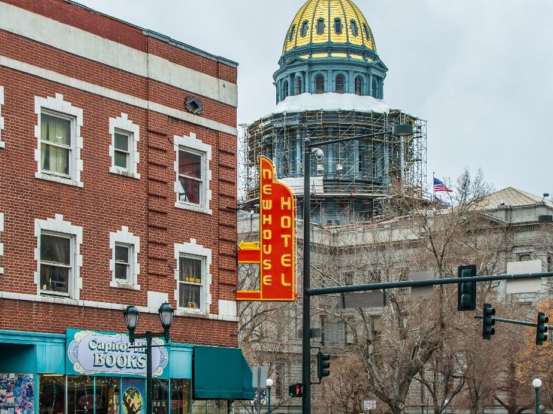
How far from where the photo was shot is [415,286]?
32.8m

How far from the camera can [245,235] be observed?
7992 cm

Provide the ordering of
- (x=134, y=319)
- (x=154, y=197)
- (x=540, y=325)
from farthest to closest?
(x=540, y=325) → (x=154, y=197) → (x=134, y=319)

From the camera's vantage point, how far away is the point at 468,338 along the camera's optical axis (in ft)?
214

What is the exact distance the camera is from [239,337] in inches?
2776

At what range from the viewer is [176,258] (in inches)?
1410

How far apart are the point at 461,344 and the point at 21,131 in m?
37.2

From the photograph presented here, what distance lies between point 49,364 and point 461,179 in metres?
35.3

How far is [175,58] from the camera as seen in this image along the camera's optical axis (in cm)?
3654

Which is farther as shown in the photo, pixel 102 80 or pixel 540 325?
pixel 540 325

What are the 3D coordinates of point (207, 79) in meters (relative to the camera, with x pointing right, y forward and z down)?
(-2.04, 37.58, -3.76)

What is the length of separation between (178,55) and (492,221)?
44.0 meters

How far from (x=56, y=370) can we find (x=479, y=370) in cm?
4591

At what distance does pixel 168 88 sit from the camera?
36.1 meters

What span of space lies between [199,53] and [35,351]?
11.1m

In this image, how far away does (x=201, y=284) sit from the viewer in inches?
1450

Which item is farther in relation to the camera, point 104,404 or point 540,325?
point 540,325

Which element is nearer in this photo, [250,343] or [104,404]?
[104,404]

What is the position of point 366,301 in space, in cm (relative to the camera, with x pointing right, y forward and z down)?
(251, 3538, 263)

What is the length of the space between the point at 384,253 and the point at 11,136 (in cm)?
3379

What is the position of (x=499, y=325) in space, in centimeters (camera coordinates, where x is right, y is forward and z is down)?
(1308, 7483, 693)

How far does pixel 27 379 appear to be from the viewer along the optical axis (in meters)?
30.6

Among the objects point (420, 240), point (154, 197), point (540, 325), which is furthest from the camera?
point (420, 240)
